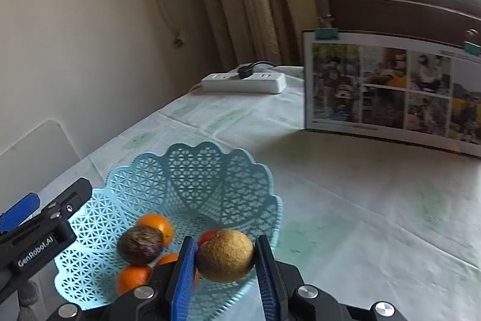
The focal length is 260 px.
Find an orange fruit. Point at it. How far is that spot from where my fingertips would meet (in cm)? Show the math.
Where the fingertips would meet: pixel (227, 248), depth: about 12.9 cm
Orange fruit: pixel (152, 220), depth: about 23.9 cm
Forward = object depth - fingertip depth = 23.9 - 12.9 = 11.0 cm
Right of the fingertips: about -7.1 cm
Down from the fingertips: about 0.4 cm
Distance = sqrt(forward^2 + right^2 + down^2) = sqrt(11.0^2 + (-7.1)^2 + 0.4^2) = 13.1 cm
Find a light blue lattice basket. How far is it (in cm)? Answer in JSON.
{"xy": [203, 187], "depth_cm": 28.7}
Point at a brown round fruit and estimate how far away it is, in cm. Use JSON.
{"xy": [140, 244], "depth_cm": 20.3}
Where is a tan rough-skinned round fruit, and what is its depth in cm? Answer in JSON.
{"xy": [224, 259], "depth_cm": 10.8}
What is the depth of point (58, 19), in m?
0.512
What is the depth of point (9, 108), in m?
0.517
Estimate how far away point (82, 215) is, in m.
0.252
